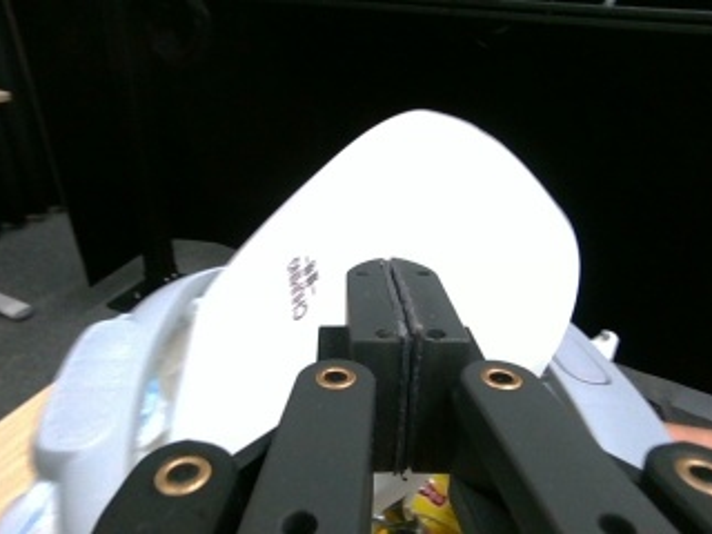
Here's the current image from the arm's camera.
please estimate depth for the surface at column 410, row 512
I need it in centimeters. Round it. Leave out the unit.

30

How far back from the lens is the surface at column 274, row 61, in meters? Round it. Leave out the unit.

1.31

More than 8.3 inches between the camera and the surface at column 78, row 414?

no

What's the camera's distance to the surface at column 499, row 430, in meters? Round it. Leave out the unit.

0.06

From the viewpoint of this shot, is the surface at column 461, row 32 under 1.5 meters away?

yes

